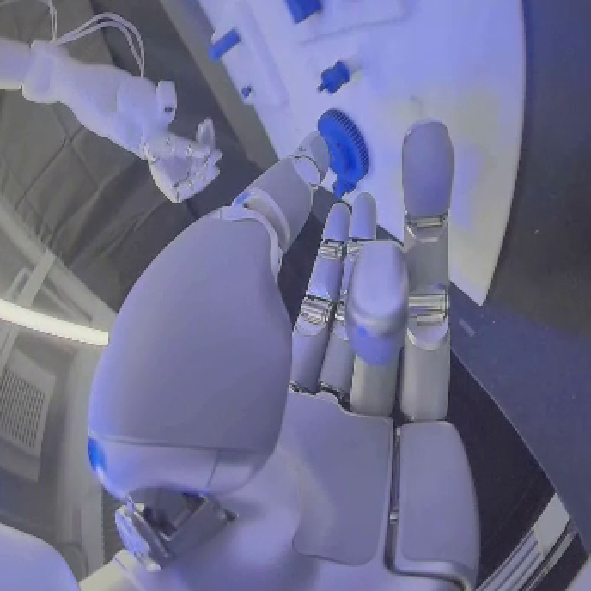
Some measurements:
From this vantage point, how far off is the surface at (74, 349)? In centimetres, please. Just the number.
166.3

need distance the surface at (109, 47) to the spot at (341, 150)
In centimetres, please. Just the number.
127.3

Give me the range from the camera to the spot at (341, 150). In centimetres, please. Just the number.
18.6

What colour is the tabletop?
White

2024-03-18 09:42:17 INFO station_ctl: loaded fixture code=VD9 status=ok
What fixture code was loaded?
VD9

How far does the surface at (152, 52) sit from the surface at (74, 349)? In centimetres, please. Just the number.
228.9

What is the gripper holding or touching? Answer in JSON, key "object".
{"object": "a round, toothed blue part, at the thumb tip"}

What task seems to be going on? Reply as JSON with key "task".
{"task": "handling small parts on a white surface with a robot hand"}

